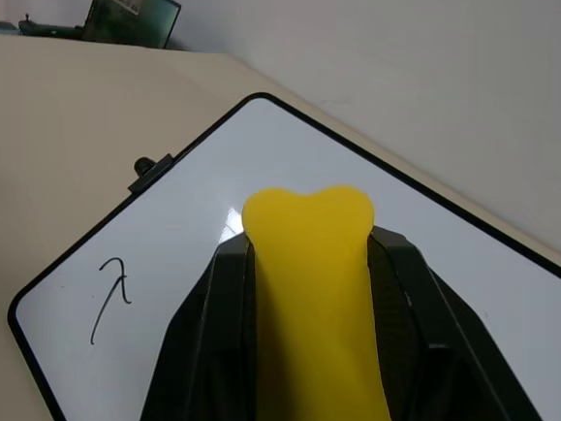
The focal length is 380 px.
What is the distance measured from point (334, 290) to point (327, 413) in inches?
1.02

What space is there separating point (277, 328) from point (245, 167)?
0.483 ft

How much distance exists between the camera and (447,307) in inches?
2.61

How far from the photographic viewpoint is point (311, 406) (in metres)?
0.081

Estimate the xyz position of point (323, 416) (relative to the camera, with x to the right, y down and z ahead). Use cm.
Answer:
(0.9, 4.3, 8.0)

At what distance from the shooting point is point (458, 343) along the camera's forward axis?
0.063 m

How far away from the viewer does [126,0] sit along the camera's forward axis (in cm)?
85.9

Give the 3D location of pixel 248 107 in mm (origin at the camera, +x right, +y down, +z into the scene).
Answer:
(-21, -67, 247)

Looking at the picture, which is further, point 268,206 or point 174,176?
point 174,176

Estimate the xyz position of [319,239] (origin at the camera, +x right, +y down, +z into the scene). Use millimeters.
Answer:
(9, 7, 89)

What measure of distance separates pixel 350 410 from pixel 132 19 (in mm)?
988

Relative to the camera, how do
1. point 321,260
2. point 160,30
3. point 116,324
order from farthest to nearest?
point 160,30, point 116,324, point 321,260

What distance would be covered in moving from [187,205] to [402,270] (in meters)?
0.163

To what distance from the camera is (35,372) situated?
0.184 m

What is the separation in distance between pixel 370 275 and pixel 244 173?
0.141 metres

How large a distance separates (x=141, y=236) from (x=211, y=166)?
57mm

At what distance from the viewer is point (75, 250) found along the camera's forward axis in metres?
0.216

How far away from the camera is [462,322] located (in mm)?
66

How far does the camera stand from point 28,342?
0.194 m

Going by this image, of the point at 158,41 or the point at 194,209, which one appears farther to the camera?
the point at 158,41

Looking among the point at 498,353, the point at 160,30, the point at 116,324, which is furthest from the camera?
the point at 160,30

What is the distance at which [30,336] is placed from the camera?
7.63 inches

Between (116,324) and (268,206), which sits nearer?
(268,206)
